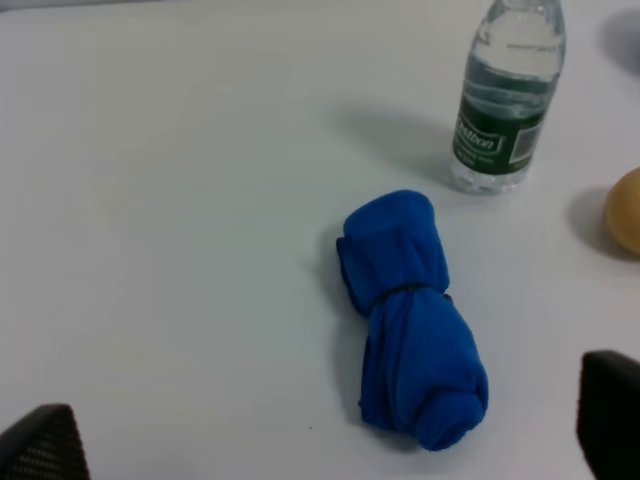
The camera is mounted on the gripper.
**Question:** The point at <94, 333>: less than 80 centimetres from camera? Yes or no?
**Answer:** Yes.

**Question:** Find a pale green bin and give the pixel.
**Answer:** Not in frame.

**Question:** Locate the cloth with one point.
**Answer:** <410, 320>

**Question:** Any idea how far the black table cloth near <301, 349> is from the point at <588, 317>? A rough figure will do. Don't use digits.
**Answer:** Not in frame.

